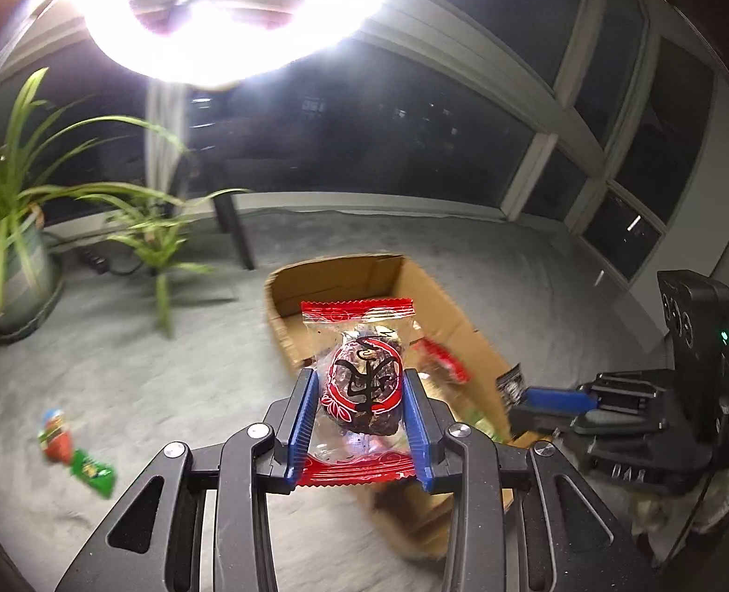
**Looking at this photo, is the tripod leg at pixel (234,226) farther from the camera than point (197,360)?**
yep

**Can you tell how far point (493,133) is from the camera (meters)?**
about 0.580 m

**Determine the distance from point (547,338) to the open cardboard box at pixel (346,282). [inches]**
about 14.0 in

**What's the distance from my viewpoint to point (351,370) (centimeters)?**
about 11.4 cm

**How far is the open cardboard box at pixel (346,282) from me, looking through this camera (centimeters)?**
about 31.2 cm

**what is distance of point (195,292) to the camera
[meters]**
about 0.280 m

